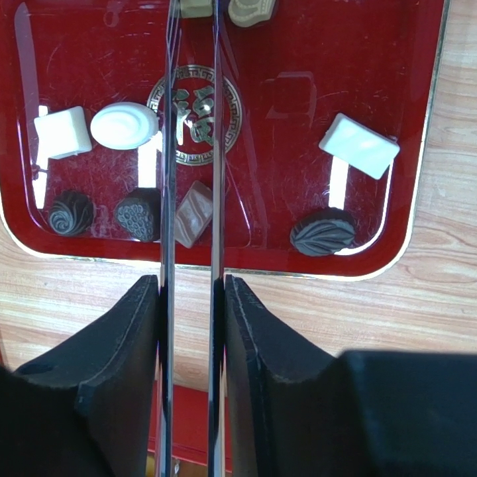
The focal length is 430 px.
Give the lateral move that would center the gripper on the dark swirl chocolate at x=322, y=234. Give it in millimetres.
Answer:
74 millimetres right
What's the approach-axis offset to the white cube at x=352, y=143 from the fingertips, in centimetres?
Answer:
10.0 centimetres
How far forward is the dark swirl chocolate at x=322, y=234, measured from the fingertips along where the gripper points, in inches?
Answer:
2.7 inches
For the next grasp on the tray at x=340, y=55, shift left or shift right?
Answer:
Right
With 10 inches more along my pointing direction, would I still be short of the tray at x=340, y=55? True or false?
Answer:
False
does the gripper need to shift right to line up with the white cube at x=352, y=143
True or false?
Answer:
True
